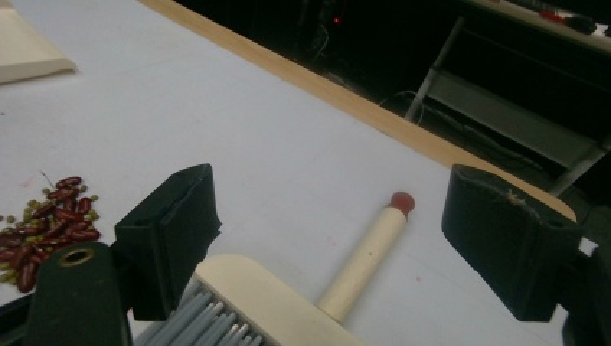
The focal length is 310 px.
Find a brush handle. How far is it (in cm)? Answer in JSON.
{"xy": [345, 291], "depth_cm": 20.6}
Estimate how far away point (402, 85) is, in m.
1.678
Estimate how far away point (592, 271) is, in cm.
5.9
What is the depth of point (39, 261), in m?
0.186
